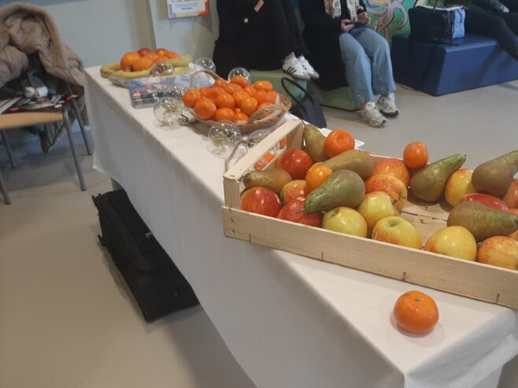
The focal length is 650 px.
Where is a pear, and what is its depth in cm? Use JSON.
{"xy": [483, 220], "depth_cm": 107.2}
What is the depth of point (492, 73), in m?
4.100
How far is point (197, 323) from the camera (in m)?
1.854
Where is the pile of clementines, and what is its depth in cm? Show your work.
Position in the image: (230, 99)
Endpoints: (184, 104), (276, 94)
Size in pixels = √((276 - 184)² + (104 - 94)²) = 93 px
Real size ≈ 22.6 cm
Depth = focal length · real size / size in pixels = 650 · 22.6 / 93 = 158.0 cm
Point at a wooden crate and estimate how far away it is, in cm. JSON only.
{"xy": [395, 254], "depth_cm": 104.7}
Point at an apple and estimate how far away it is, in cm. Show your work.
Position in the image: (453, 243)
Endpoints: (427, 241), (475, 245)
Size in pixels = √((475 - 427)² + (245 - 241)²) = 48 px
Real size ≈ 7.9 cm
Depth = focal length · real size / size in pixels = 650 · 7.9 / 48 = 107.0 cm
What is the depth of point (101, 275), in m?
2.053
